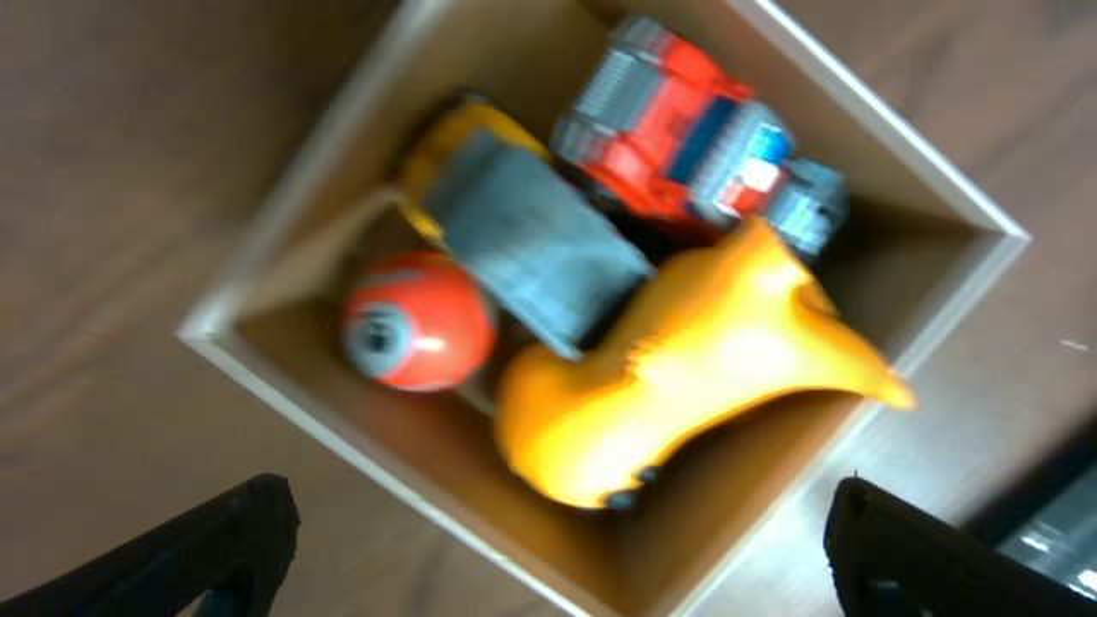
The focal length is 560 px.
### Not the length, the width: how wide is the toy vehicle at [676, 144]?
about 74 mm

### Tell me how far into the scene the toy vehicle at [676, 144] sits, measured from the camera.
about 185 mm

